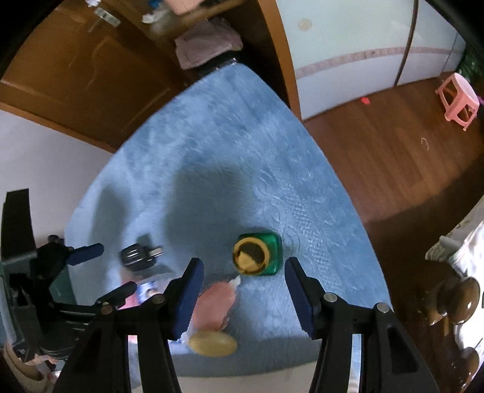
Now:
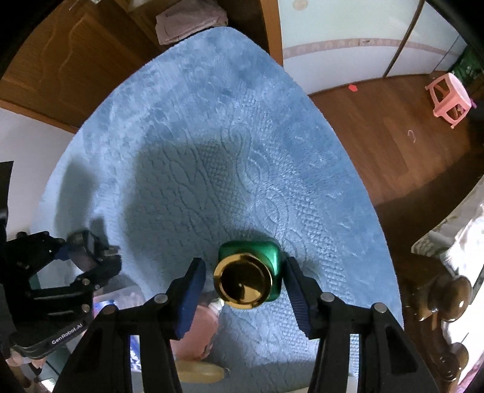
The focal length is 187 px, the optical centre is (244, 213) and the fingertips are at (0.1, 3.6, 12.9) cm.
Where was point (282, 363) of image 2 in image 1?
[284, 338]
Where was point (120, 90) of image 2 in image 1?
[157, 119]
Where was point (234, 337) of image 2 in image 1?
[247, 311]
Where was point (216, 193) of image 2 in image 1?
[237, 202]
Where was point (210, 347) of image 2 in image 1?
[228, 319]
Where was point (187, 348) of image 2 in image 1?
[209, 320]
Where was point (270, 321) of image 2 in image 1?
[274, 297]
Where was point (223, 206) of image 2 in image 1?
[241, 210]
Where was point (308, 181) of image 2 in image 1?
[300, 191]
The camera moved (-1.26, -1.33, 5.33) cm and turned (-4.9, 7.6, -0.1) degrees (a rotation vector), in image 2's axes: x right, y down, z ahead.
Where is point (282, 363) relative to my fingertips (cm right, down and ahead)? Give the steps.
In image 1: (284, 338)
Lens distortion: too large to triangulate
Depth by eye ≈ 11.6 cm
Right of the camera ≈ 3.1 cm
Down from the camera ≈ 12.4 cm
From the fingertips = (right, down, depth) - fingertips = (3.1, 12.4, 11.6) - (0.1, 3.6, 12.9) = (3.0, 8.8, -1.3) cm
If I closed now, would that point be between the fingertips? no
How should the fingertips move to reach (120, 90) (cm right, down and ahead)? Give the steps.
In image 1: (157, 119)
Lens distortion: too large to triangulate
Depth by eye ≈ 16.2 cm
Right of the camera ≈ -16.2 cm
Down from the camera ≈ -16.1 cm
From the fingertips = (right, down, depth) - fingertips = (-16.2, -16.1, 16.2) - (0.1, 3.6, 12.9) = (-16.3, -19.7, 3.3) cm
If I closed now, would that point be between the fingertips? no
